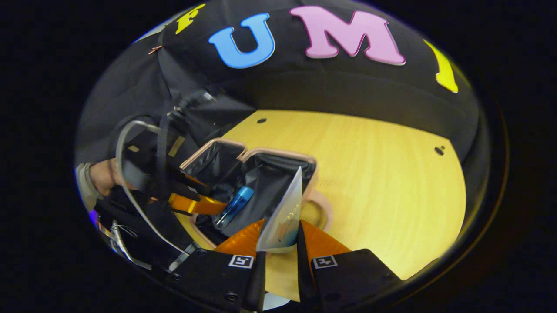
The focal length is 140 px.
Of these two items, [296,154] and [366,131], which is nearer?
[296,154]

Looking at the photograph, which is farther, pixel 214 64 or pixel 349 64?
pixel 214 64

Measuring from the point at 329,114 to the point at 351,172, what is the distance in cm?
39.1

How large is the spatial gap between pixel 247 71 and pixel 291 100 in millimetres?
289

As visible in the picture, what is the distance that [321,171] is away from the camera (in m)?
0.396

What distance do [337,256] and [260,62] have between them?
0.714m

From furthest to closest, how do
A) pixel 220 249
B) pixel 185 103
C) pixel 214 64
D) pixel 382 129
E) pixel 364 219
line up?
1. pixel 185 103
2. pixel 214 64
3. pixel 382 129
4. pixel 364 219
5. pixel 220 249

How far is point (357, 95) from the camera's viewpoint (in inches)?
17.67

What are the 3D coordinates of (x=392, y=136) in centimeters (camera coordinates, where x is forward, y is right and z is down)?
(40.6, 44.2, -10.7)

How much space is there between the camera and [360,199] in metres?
0.293

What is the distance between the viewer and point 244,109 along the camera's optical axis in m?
0.873

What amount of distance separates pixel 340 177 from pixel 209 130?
86.6 cm

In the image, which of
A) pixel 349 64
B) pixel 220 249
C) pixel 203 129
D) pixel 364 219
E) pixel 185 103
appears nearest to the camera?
pixel 220 249

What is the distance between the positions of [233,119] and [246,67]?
0.452m

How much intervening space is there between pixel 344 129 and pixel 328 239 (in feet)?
1.704

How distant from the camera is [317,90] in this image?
0.526 metres

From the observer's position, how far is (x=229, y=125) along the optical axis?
91.1cm

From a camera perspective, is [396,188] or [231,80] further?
[231,80]

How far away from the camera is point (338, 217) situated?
0.910 feet

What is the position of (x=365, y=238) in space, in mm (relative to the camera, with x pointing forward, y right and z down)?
(214, 188, 194)

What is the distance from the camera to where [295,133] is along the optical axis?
1.882 ft

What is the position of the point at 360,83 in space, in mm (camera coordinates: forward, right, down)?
(391, 310, -337)

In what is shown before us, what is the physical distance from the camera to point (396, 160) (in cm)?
33.2
